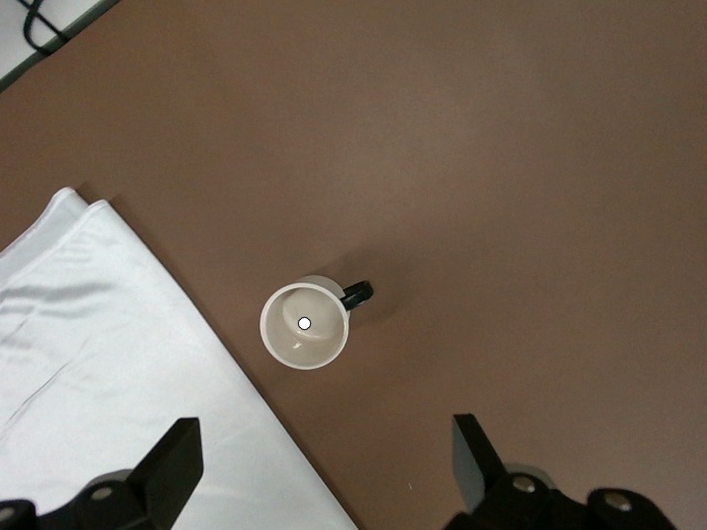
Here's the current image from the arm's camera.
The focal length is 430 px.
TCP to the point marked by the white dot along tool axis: 37.7cm
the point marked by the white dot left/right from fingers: 5.1cm to the left
